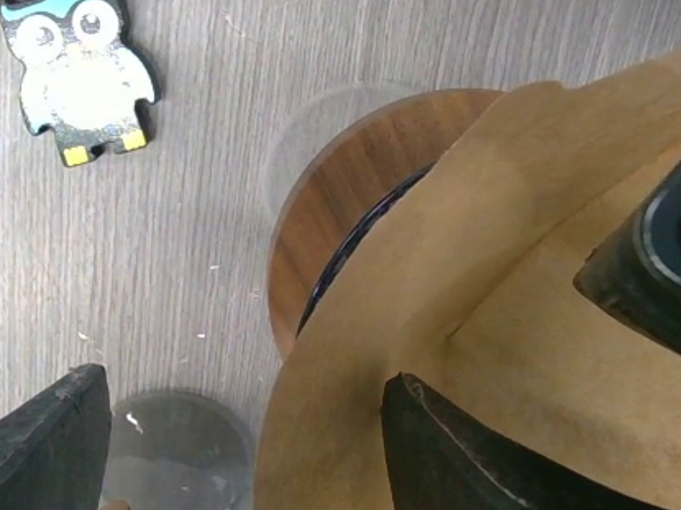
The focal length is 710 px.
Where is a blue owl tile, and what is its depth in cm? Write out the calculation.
Location: (86, 81)
Edge pixels: (22, 85), (139, 52)
Apparent size = √((139 − 22)² + (85 − 52)²) = 122 px
Real size ≈ 4.9 cm
Depth = focal length × real size ÷ apparent size = 710 × 4.9 ÷ 122 = 28.5 cm
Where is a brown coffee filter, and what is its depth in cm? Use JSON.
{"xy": [453, 305], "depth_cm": 14.4}
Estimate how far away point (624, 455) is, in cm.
14.4
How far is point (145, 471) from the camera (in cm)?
36.4
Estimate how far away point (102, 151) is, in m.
0.302
